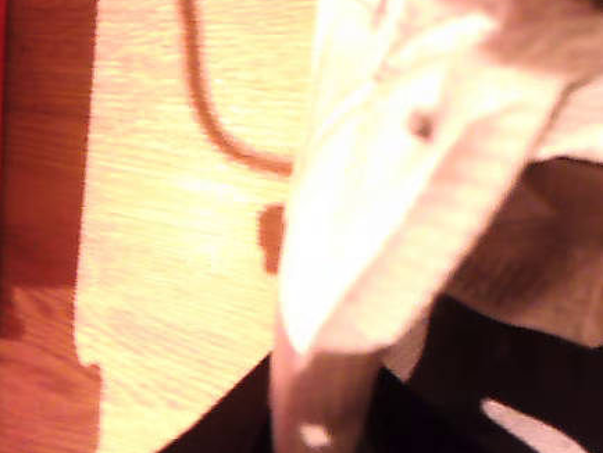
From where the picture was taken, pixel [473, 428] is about 15.3 centimeters away.
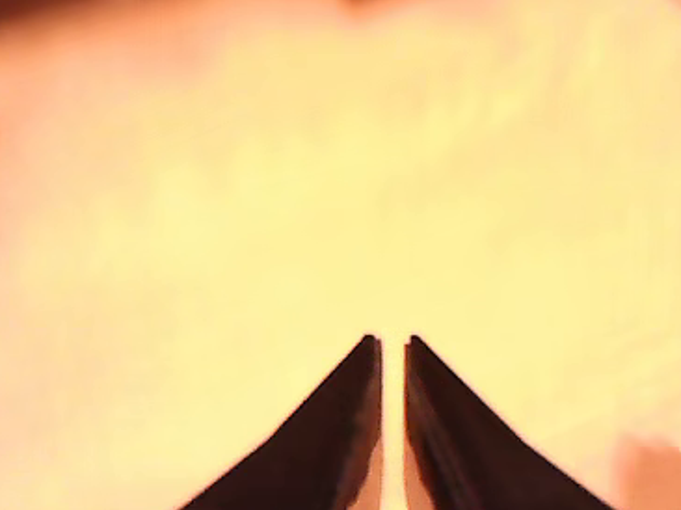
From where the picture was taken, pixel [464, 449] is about 9.5 centimeters away.
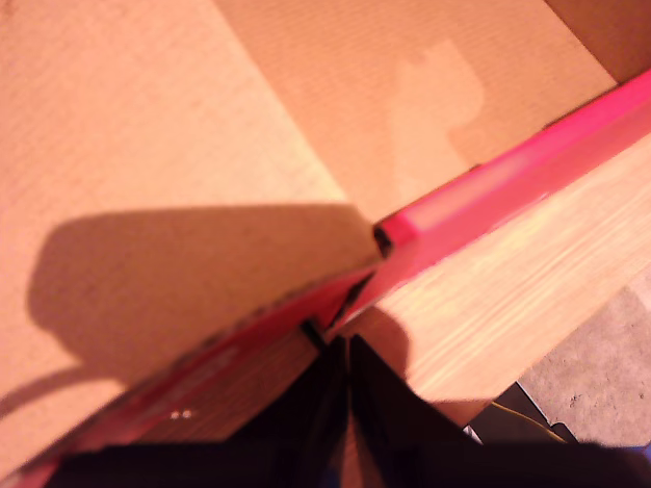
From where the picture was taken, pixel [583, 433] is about 104.7 centimeters away.
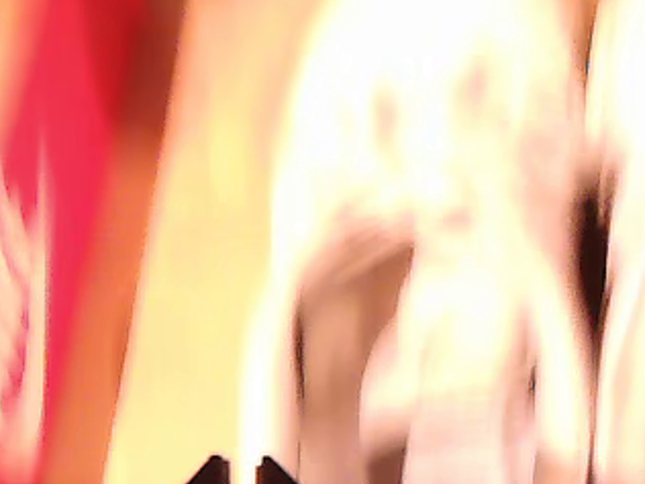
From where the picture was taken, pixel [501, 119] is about 33.0 centimeters away.
